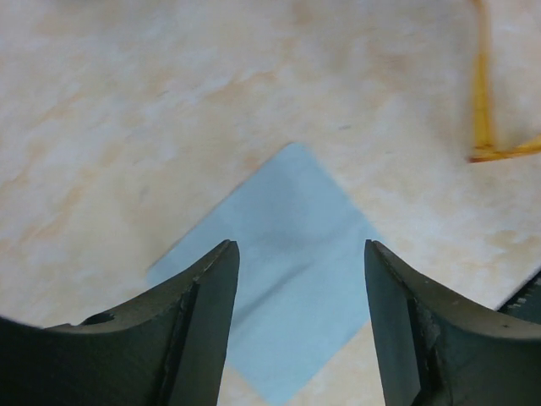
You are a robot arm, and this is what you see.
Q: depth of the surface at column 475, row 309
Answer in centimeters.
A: 7.7 centimeters
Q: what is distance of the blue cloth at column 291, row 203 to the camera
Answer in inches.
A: 10.1 inches
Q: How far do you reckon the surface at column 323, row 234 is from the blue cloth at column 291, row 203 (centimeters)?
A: 3.2 centimeters
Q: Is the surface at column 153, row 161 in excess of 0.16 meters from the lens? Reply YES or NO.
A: YES
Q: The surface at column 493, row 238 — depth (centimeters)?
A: 28.4 centimeters
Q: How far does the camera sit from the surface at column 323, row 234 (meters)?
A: 0.260 meters
